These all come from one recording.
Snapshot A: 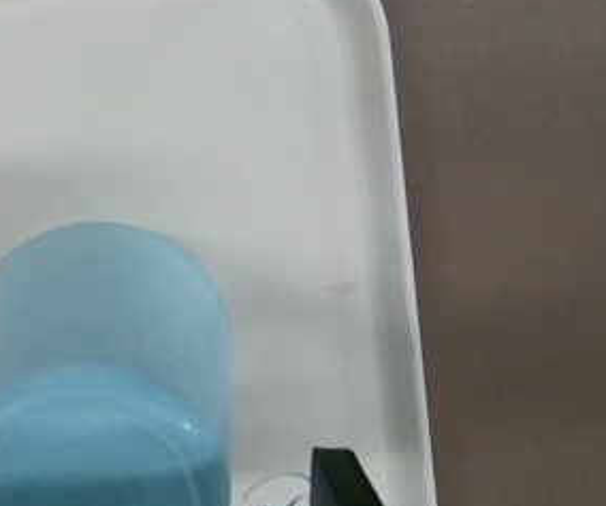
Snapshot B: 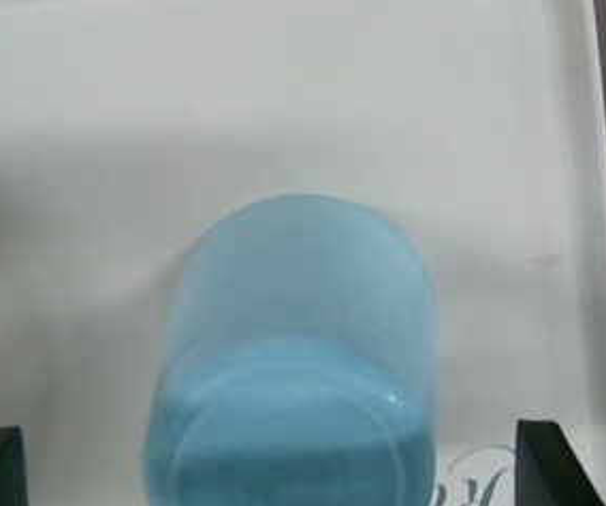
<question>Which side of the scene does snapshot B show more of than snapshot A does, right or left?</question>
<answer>Left.</answer>
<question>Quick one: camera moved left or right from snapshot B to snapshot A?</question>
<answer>Right.</answer>
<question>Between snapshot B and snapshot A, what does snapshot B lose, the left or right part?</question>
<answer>Right.</answer>
